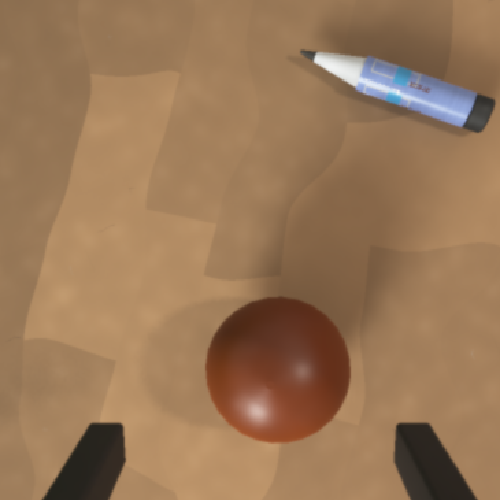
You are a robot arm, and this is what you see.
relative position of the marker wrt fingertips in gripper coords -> Right: 70 mm, up: 92 mm, forward: 162 mm.
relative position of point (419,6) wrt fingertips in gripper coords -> Right: 78 mm, up: 132 mm, forward: 185 mm.
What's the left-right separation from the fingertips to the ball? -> Right: 8 mm.
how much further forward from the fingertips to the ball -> 99 mm.
